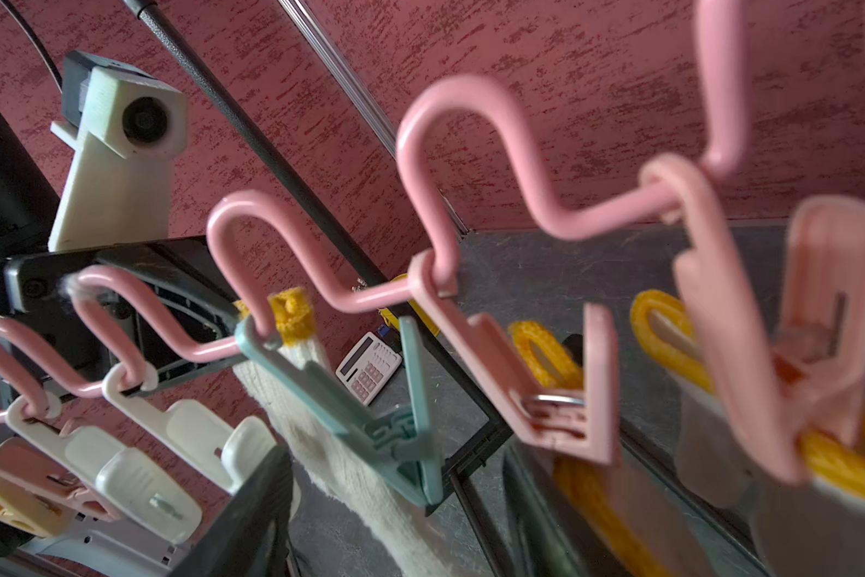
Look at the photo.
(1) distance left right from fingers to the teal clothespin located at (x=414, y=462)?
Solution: 0.5 centimeters to the right
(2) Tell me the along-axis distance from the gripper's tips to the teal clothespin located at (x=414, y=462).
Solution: 0.8 centimeters
